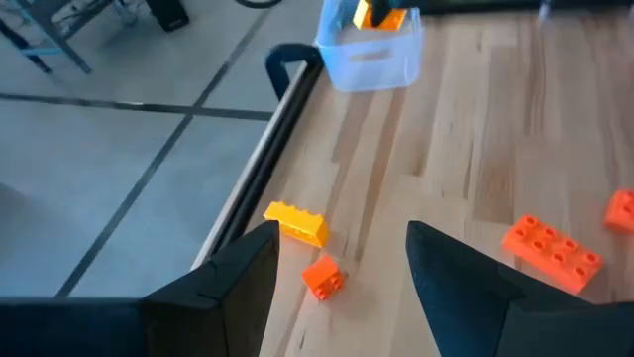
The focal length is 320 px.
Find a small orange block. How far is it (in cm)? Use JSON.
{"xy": [322, 278], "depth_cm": 28.8}
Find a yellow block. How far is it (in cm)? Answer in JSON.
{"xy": [295, 222], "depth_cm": 32.8}
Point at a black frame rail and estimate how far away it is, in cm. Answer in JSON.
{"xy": [252, 188], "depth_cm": 39.0}
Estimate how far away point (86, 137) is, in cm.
219.4
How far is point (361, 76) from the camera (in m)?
0.444
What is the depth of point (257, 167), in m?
0.407
